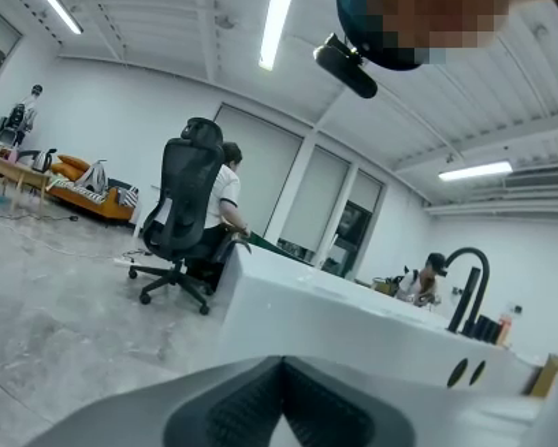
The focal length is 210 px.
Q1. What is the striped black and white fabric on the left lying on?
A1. The striped fabric is lying on the orange sofa.

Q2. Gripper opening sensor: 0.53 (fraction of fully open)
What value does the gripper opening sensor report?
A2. The gripper opening sensor reports 0.53 of fully open.

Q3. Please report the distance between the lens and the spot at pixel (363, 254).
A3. 11.8 ft

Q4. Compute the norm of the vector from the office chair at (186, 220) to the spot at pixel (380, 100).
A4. 9.2 ft

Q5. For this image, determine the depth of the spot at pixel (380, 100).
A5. 8.0 ft

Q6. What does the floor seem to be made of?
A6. The floor seems to be made of polished stone or marble-look tile.

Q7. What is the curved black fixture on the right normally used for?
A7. Dispensing water

